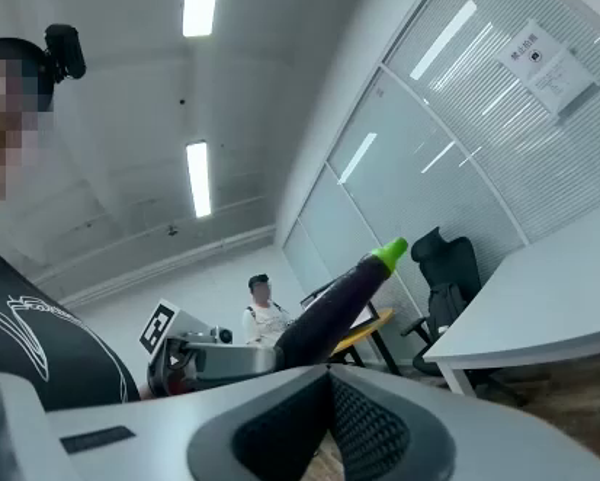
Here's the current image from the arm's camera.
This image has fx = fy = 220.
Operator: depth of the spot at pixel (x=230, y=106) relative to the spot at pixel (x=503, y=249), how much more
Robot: 5.6 feet.
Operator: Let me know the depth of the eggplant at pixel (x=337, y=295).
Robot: 0.5 feet.
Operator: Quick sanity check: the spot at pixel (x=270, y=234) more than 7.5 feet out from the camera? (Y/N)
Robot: Y.
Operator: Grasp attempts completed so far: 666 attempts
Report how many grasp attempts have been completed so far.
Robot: So far, 666 grasp attempts have been completed.
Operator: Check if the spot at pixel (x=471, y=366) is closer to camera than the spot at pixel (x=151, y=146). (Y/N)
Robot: Y.
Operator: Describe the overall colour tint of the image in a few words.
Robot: Cool, slightly bluish-green
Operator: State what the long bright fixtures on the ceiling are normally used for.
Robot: Lighting the room
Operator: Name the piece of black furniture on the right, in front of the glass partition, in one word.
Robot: Chair
